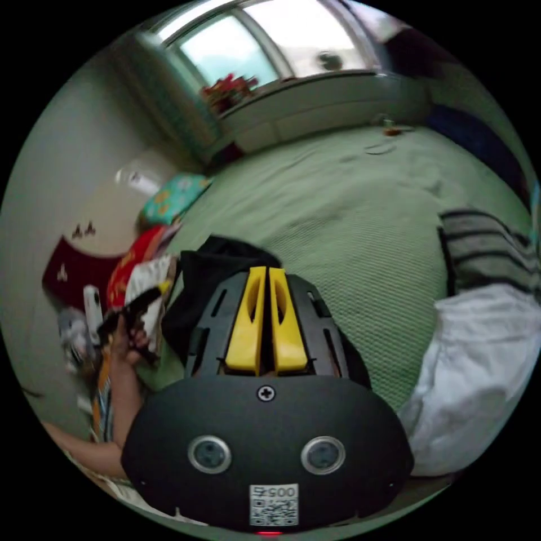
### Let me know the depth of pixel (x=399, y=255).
237 millimeters

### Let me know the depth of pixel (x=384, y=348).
182 millimeters

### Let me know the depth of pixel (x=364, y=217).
321 millimeters

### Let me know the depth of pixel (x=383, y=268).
243 millimeters

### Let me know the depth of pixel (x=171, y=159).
1113 millimeters

